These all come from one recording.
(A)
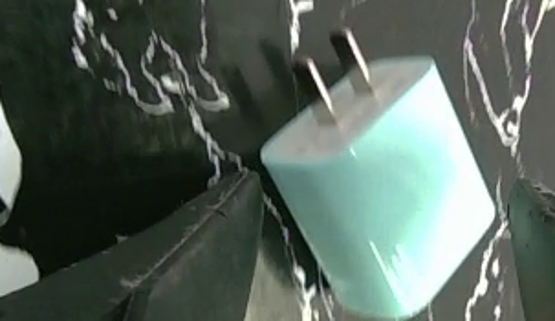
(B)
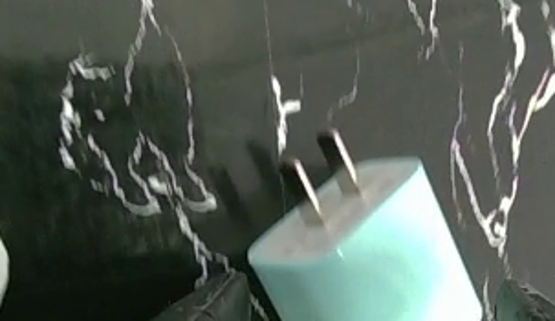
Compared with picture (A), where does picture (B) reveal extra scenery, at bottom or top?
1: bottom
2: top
2

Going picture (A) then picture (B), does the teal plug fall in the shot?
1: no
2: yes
2

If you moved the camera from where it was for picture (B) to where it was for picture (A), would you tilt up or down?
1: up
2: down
2

